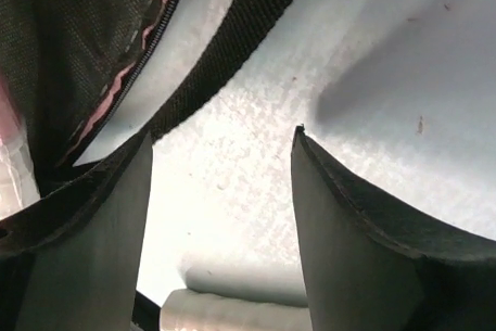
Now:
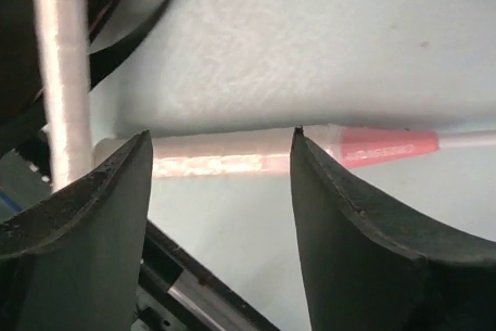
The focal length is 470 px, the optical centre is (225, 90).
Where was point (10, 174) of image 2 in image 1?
hidden
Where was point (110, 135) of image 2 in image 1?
[183, 285]
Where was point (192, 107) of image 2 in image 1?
[285, 272]
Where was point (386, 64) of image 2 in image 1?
out of view
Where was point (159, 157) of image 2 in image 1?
out of view
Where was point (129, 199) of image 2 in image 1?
on the gripper
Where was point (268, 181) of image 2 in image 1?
out of view
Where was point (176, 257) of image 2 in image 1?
out of view
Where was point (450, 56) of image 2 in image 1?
out of view
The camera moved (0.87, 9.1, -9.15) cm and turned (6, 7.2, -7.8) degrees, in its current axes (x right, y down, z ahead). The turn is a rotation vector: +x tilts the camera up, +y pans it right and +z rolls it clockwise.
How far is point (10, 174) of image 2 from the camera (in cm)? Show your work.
Match in image 1: hidden, so can't triangulate
Estimated depth ≈ 39.2 cm
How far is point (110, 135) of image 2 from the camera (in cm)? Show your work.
Match in image 1: (183, 285)
Lens distortion: small
With the camera's turn undone = (183, 285) rotated by (-6, -7.2, 7.8) degrees = (87, 339)
Shift in y = 339 - 135 = 204 px
Pixels from centre = 339 - 90 = 249 px
Depth = (focal length · move down - pixels from centre · move ahead) / shift = (470 · 9.1 - 249 · (-9.15)) / 204 = (4277 - (-2278.35)) / 204 = 6555.35 / 204 = 32.1 cm
